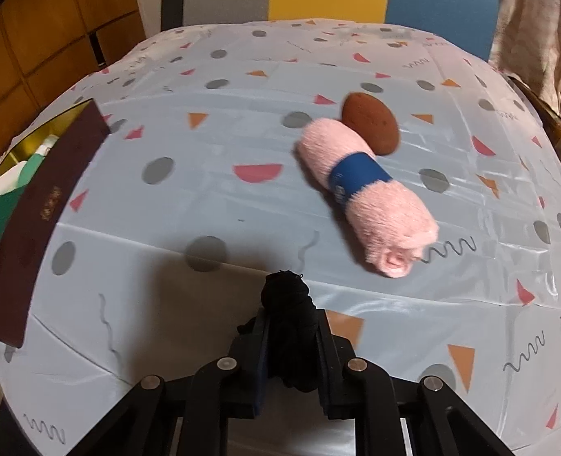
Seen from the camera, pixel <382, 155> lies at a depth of twenty centimetres.
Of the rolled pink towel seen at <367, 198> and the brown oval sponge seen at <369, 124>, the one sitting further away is the brown oval sponge.
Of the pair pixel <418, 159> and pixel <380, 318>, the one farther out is pixel <418, 159>.
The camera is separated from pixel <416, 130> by twenty-three centimetres.
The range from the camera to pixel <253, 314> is thirteen centimetres.
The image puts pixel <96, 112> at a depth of twenty-one centimetres.
